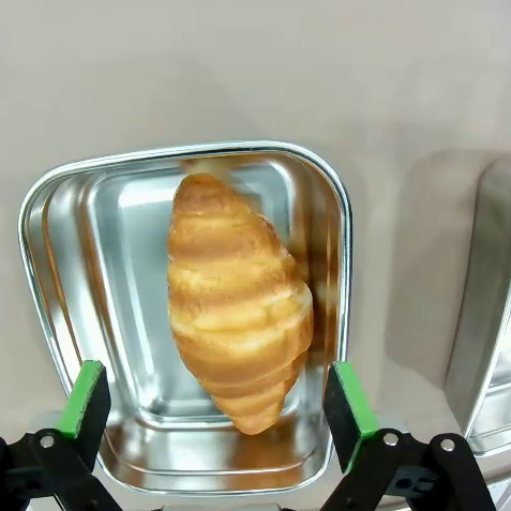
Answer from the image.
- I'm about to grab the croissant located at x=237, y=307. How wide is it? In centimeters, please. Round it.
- Roughly 7cm.
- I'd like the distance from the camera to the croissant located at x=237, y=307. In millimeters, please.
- It's roughly 162mm from the lens.
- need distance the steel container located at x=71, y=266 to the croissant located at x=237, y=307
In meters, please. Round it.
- roughly 0.08m
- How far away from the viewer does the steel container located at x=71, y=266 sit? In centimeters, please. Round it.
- 18cm, roughly.
